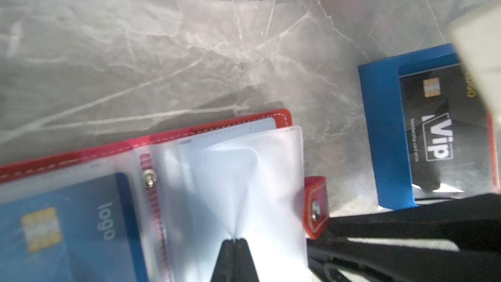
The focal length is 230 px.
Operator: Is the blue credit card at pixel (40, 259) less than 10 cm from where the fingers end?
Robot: yes
